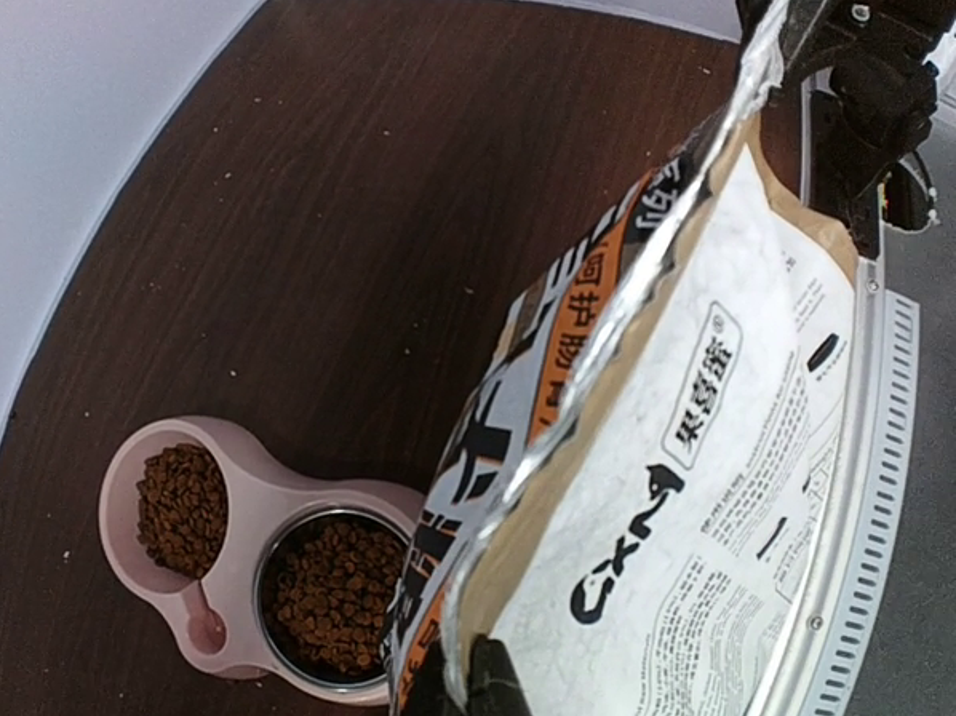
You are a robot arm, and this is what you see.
The remaining forward travel before the fingers are even with the pink double bowl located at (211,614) is 17.0 centimeters.
With the gripper as reference, the pink double bowl sits to the left.
